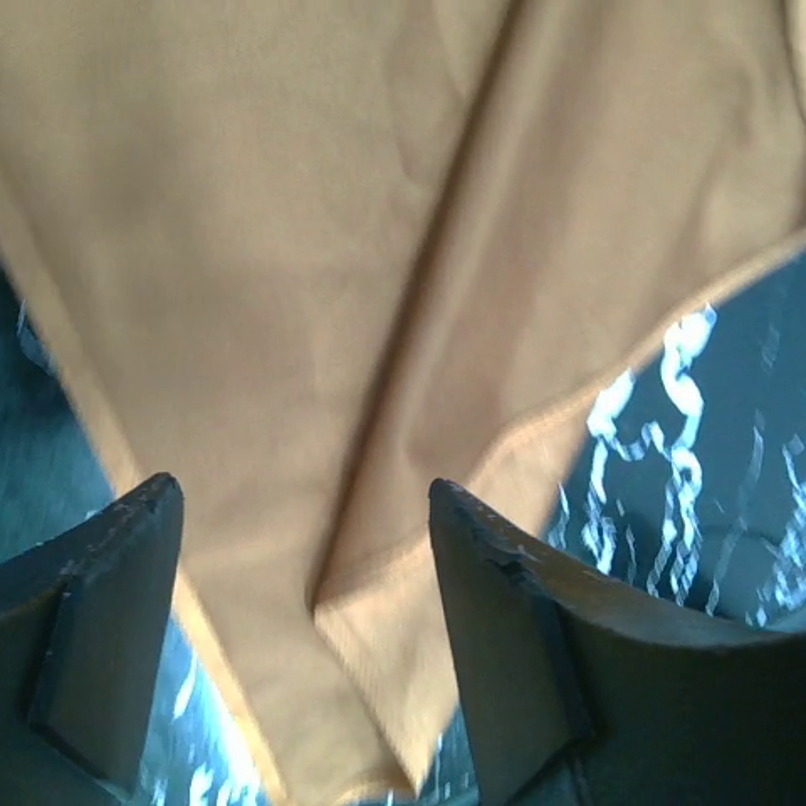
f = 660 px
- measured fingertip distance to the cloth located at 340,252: 2.8 inches
